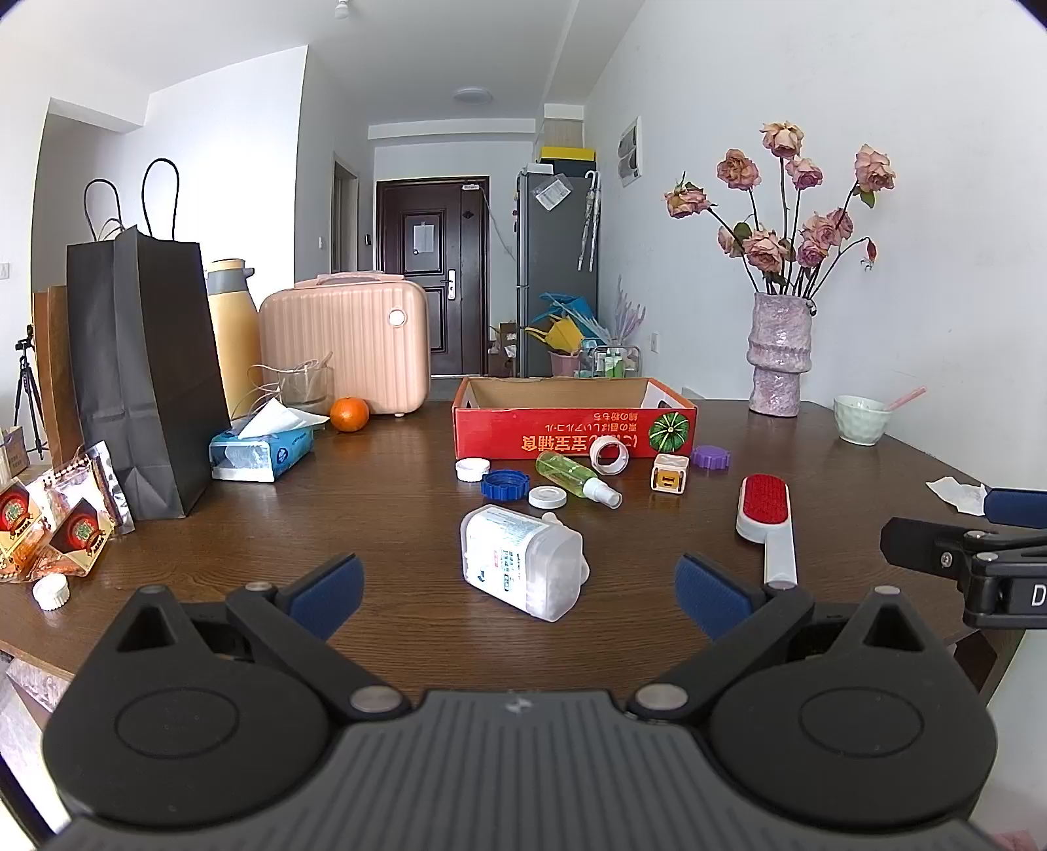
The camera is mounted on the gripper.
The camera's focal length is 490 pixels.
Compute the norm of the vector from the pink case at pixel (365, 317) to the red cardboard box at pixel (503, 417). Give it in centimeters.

About 33.4 cm.

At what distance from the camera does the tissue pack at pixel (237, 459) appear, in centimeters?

About 55.2 cm.

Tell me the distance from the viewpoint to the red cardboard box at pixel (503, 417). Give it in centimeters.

About 62.6 cm.

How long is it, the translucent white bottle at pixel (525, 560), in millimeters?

About 93 mm.

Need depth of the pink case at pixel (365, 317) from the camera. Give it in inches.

About 30.7 in.

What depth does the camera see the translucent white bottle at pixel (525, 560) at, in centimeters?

About 32.0 cm.

